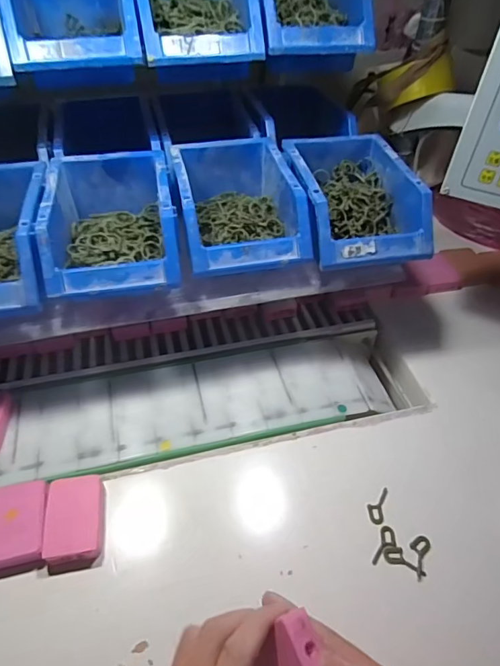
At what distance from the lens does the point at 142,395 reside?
494 mm

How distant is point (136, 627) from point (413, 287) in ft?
1.681

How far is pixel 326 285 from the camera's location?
19.10 inches

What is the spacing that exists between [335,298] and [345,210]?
0.136m

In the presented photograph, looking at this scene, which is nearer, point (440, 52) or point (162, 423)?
point (162, 423)

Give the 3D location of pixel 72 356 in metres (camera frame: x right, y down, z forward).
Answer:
(-0.217, 0.029, 0.548)

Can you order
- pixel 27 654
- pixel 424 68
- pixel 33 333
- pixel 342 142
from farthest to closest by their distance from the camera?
pixel 424 68
pixel 342 142
pixel 33 333
pixel 27 654

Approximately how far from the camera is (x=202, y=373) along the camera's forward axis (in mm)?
514

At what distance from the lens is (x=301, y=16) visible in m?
0.509

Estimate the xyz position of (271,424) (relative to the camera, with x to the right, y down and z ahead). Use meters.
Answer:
(0.023, 0.096, 0.467)

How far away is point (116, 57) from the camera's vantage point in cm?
45.6

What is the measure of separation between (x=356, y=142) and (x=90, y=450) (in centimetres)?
45.9

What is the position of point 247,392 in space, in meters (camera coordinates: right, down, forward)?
(-0.003, 0.066, 0.495)

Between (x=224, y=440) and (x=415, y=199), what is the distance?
318mm

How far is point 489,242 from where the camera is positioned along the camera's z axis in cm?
70.5

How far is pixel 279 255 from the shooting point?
456 mm

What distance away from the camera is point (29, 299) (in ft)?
1.322

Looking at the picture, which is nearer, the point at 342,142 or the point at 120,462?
the point at 120,462

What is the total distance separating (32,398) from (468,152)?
1.690 feet

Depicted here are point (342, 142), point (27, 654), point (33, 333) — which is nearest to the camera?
point (27, 654)

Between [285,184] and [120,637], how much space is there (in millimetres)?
440

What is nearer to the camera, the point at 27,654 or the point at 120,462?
the point at 27,654

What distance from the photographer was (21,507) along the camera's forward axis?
392mm
